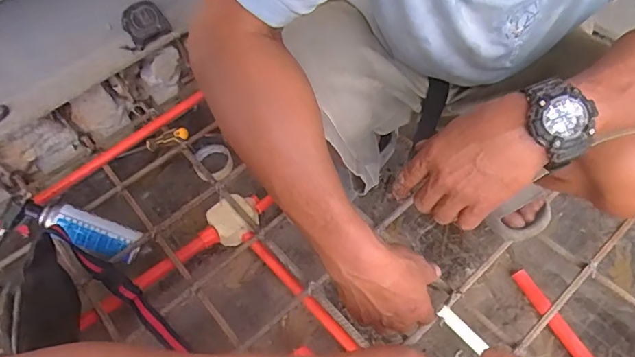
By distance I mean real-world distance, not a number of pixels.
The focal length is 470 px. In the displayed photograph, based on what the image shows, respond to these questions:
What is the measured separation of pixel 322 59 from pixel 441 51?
0.456 ft

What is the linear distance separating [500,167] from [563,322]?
1.725 feet

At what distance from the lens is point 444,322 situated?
771mm

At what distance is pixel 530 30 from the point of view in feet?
1.731

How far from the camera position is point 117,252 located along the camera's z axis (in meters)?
0.916

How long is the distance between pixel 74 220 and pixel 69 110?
29.9cm

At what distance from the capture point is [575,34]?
594 millimetres

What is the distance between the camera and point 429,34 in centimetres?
52.2

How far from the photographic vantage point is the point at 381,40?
613mm

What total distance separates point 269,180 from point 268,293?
1.731ft

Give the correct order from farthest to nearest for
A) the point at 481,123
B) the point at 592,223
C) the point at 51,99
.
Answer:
1. the point at 51,99
2. the point at 592,223
3. the point at 481,123

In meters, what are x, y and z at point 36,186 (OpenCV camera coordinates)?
(-0.651, 0.018, 1.094)

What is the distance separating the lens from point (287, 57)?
0.455 m

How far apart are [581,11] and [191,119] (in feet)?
3.293

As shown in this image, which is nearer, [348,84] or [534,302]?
[348,84]

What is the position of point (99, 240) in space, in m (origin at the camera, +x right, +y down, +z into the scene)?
(-0.425, 0.121, 0.920)

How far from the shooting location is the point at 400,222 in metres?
0.972

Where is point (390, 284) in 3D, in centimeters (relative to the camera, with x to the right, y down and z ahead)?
(7.1, 10.3, 45.8)

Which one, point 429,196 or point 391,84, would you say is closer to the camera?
point 429,196

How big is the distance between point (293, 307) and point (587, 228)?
23.01 inches

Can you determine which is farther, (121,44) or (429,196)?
(121,44)

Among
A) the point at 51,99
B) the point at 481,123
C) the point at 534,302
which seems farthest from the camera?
the point at 51,99

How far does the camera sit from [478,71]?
0.575 metres
